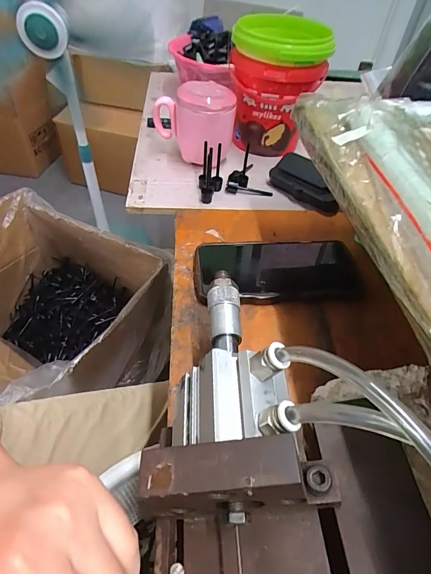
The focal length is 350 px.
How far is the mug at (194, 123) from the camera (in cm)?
47.6
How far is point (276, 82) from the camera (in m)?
0.439
